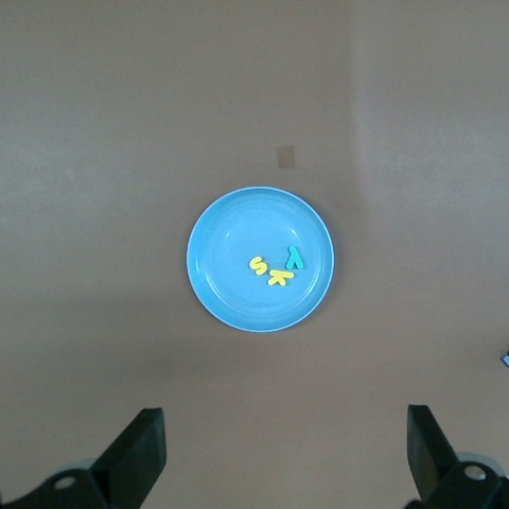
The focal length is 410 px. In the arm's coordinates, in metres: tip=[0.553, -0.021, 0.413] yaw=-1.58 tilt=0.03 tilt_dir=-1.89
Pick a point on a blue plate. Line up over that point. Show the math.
Blue plate: at (252, 222)
Going straight down, the gripper lands at: (299, 275)
Gap right in the picture: about -0.062 m
Gap up in the picture: about 0.075 m
Picture right, in the arm's axes = (cos(yaw), sin(yaw)) = (cos(-1.58), sin(-1.58)) = (-0.009, -1.000)
Picture up, in the arm's axes = (-sin(yaw), cos(yaw)) = (1.000, -0.009)
Move = gap right * picture right + gap up * picture up = -0.062 * (-0.009, -1.000) + 0.075 * (1.000, -0.009) = (0.076, 0.061) m
Target = tip + move = (0.553, -0.021) + (0.076, 0.061) = (0.629, 0.040) m
Length of the move = sqrt(0.076^2 + 0.061^2) = 0.097 m
Lined up to begin with (within 0.02 m)? 0.097 >= 0.02, so no
